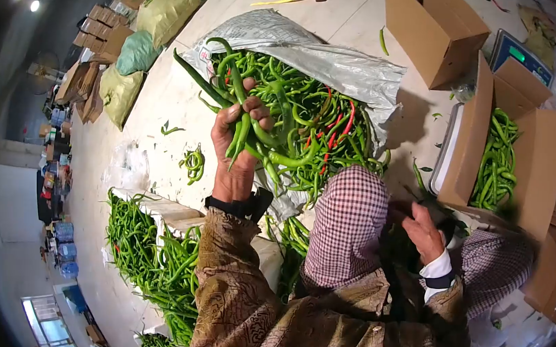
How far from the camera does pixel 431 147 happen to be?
23.68 inches

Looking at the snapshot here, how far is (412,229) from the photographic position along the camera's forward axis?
0.315 m

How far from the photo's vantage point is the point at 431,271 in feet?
0.901

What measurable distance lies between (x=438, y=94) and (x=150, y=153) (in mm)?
1581

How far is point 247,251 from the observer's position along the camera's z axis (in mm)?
353

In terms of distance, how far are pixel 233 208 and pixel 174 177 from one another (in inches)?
35.14

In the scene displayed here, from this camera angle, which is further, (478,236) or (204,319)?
(478,236)

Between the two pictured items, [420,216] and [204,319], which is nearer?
[204,319]

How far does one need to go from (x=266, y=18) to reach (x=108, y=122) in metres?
1.988

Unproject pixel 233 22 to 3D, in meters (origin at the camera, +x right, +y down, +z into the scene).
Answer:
(-0.190, -0.612, 0.682)

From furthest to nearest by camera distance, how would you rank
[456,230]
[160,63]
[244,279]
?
[160,63]
[456,230]
[244,279]

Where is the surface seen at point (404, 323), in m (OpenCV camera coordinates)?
(0.210, 0.260, 0.240)

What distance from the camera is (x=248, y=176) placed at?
0.339m

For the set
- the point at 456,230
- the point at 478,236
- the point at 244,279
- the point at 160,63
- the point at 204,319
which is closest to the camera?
the point at 204,319

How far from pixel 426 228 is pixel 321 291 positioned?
23.7cm

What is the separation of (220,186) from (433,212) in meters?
0.708

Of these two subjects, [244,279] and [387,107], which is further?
[387,107]

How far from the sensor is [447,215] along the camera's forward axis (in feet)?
1.861

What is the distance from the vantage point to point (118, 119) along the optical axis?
1.339m

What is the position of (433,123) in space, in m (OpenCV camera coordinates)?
(0.564, -0.180, 0.597)

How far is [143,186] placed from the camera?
1186mm

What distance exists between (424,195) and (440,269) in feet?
1.405

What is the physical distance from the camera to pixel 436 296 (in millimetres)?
252
